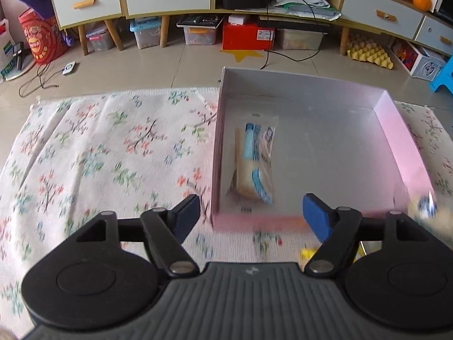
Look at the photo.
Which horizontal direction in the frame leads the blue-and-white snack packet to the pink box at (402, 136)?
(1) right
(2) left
1
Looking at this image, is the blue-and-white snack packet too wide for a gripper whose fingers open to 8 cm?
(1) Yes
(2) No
2
